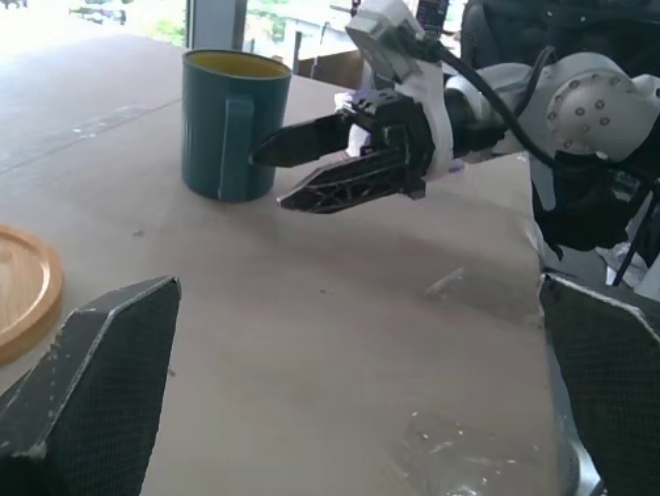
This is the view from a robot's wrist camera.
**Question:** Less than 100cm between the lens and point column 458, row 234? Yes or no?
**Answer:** Yes

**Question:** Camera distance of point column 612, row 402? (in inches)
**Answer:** Close to 3in.

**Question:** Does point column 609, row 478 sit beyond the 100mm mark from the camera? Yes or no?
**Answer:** No

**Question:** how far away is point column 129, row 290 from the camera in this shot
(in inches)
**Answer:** Point column 129, row 290 sits about 3in away.

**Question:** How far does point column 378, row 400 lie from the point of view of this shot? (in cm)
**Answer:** I'd estimate 24cm.

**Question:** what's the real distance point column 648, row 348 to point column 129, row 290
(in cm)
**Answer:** It's about 8cm.

